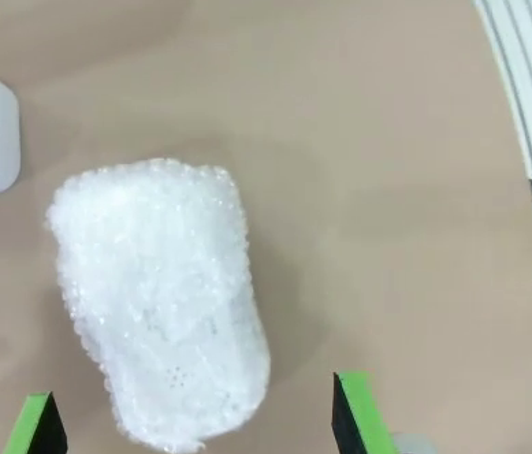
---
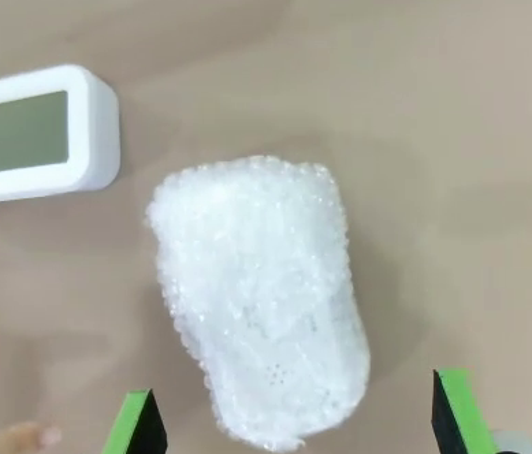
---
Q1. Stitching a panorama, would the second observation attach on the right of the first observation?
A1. No

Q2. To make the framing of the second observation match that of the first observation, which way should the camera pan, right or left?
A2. Right

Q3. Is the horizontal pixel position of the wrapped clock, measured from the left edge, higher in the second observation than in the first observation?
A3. Yes

